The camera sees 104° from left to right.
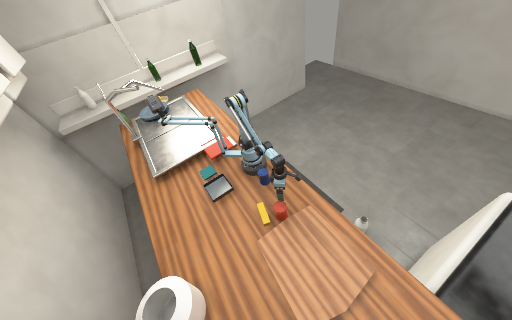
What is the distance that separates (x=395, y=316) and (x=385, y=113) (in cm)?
267.2

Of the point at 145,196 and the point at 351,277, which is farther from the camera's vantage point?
the point at 145,196

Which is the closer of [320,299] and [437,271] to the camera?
[320,299]

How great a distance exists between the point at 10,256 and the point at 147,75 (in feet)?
5.717

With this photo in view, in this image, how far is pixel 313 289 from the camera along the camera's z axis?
2.518 ft

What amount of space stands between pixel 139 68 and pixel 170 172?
52.31 inches

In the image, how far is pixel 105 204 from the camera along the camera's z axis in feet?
6.762

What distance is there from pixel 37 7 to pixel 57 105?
0.740 m

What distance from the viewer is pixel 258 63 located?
274.9cm

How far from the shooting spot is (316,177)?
2228 millimetres

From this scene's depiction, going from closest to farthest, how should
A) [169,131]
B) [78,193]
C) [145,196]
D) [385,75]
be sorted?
[145,196] < [169,131] < [78,193] < [385,75]

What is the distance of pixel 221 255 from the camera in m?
0.928

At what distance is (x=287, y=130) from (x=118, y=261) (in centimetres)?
236.5

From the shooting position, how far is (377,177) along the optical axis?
2094mm

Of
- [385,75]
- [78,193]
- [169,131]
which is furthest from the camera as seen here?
[385,75]

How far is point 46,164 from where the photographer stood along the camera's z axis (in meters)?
1.585

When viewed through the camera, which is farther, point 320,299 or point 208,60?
point 208,60

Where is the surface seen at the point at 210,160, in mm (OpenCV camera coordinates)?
(-311, 3, 1365)

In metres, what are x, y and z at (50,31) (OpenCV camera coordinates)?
(-1.618, -1.012, 1.572)

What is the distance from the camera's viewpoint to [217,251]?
944 millimetres

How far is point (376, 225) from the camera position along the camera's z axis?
1779mm

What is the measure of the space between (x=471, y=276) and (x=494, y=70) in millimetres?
2705

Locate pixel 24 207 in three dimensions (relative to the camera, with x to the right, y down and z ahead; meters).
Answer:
(-1.376, 0.282, 1.186)
